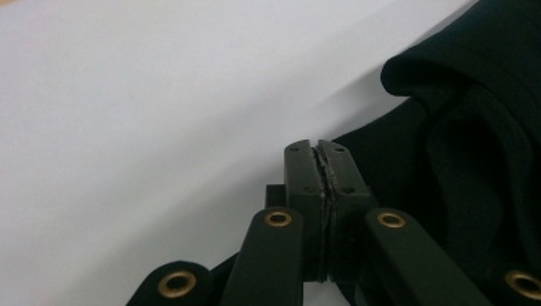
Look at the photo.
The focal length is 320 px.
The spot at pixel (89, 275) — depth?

6.5 inches.

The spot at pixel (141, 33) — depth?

9.1 inches.

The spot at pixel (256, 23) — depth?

9.4 inches.

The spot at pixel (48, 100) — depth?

8.1 inches.

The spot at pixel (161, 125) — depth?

7.9 inches.

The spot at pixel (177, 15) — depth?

9.4 inches.

